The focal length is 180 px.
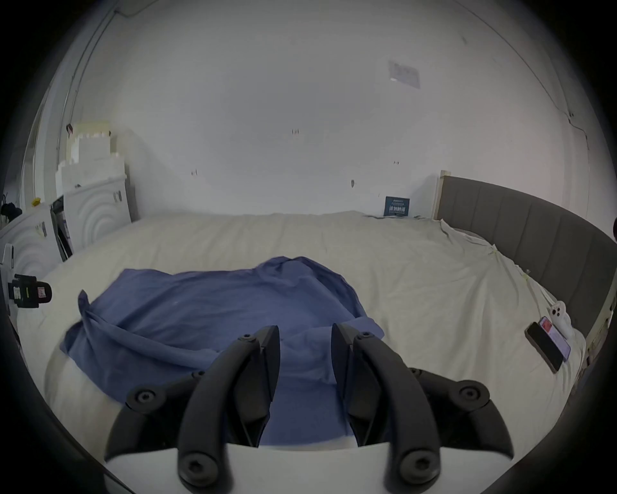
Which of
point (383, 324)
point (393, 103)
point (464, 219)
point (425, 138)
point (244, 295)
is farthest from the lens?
point (425, 138)

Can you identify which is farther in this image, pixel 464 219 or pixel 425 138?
pixel 425 138

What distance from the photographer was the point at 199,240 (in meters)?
0.587

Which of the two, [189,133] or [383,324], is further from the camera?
[189,133]

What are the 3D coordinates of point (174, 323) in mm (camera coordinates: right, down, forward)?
(-227, 127, 237)

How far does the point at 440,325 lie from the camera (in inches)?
10.31

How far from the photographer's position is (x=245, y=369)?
0.064 metres

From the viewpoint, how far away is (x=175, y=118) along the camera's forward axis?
784mm

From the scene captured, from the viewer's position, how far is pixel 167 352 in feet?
0.612

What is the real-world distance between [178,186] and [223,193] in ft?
1.144

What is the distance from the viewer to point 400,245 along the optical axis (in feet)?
1.911

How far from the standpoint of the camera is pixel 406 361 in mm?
212

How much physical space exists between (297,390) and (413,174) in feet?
4.011

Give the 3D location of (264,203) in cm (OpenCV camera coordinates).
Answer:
(-25.8, -26.2, 103.8)

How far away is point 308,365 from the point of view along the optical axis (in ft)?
0.651

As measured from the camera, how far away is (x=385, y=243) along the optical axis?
0.595 metres

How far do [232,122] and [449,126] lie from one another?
1412mm

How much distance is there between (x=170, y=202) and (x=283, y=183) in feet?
2.654

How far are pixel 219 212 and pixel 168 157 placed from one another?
0.560m

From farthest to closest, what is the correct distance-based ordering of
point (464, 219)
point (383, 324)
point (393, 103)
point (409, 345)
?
point (393, 103), point (464, 219), point (383, 324), point (409, 345)

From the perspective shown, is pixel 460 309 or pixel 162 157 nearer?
pixel 460 309

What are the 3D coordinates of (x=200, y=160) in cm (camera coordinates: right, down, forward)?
(-66.9, -53.7, 91.6)

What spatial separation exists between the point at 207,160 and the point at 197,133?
0.654ft
